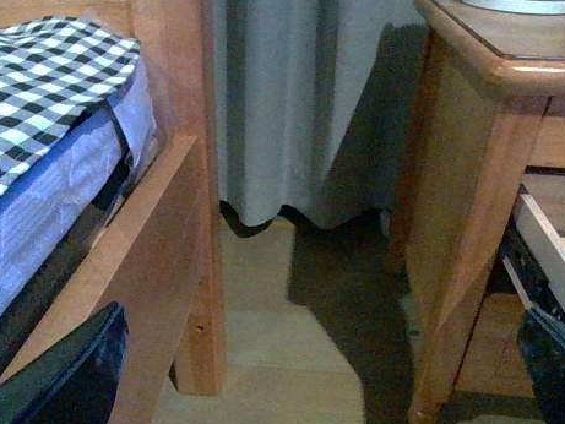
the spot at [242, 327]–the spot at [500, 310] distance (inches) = 17
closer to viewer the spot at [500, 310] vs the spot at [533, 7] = spot at [500, 310]
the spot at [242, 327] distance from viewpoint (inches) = 31
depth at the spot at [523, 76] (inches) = 15
